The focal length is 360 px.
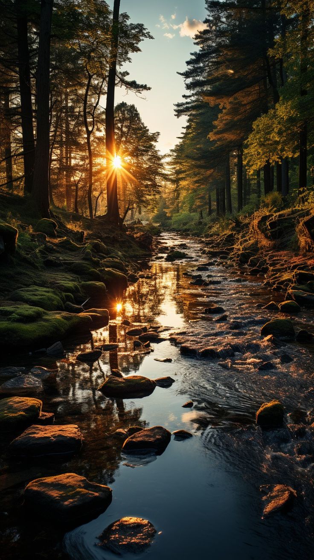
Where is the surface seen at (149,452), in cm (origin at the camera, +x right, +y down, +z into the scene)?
(-7, 165, 345)

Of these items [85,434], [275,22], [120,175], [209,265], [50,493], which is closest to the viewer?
[50,493]

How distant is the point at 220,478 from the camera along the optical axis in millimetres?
3125

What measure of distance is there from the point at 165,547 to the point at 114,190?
21013mm

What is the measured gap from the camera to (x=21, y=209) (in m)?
12.9

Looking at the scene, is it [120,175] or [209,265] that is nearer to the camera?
[209,265]

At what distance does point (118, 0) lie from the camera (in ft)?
65.9

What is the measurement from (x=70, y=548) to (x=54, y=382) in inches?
107

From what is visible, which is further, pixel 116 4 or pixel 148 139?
pixel 148 139

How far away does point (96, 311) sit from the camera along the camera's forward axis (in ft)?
27.6

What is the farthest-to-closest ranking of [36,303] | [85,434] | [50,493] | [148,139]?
[148,139]
[36,303]
[85,434]
[50,493]

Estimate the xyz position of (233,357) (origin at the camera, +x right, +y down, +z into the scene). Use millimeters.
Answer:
(1253, 1278, 5953)

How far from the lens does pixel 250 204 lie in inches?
1149

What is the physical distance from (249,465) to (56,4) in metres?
17.9

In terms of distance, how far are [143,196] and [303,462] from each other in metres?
28.2

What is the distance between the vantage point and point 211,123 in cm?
3491

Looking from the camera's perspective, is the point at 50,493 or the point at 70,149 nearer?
the point at 50,493

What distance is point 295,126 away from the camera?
45.3ft

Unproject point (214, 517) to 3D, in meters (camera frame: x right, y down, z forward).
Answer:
(0.43, 1.76, 2.67)

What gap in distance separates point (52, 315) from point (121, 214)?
61312mm

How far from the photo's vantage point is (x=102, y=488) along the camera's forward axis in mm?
2779

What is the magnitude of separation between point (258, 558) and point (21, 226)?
441 inches

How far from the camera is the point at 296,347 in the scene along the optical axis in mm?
6273
